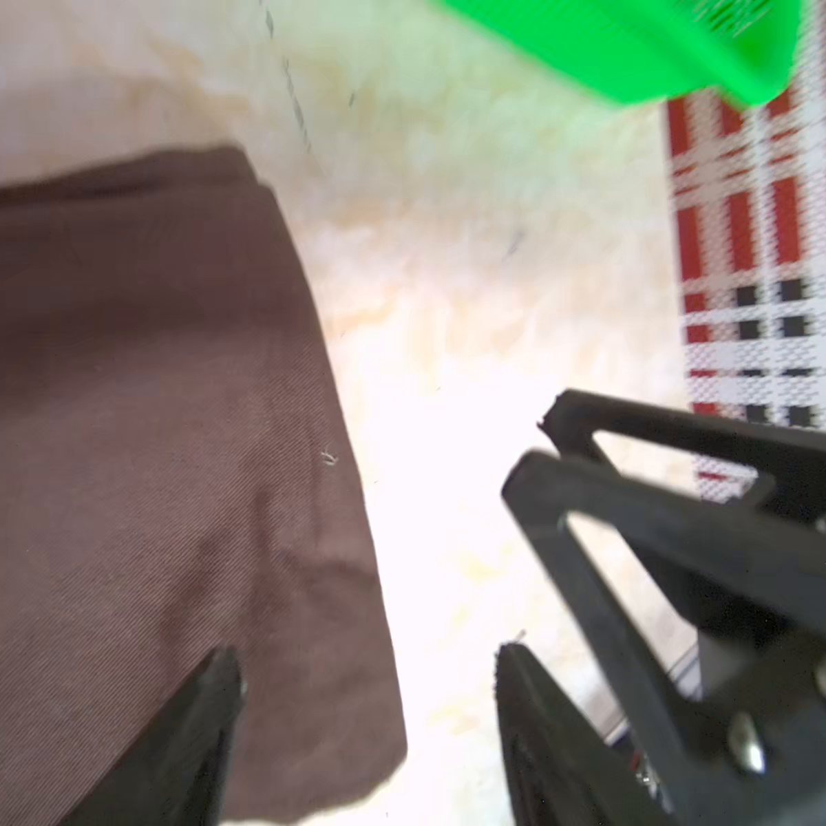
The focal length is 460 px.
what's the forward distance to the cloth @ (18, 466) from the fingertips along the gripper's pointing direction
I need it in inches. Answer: 2.5
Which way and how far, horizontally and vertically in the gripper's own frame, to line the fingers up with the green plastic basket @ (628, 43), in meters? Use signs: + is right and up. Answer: (+0.160, +0.147)
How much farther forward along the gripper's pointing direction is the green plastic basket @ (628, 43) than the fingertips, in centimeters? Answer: 28.3
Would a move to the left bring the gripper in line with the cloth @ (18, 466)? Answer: yes
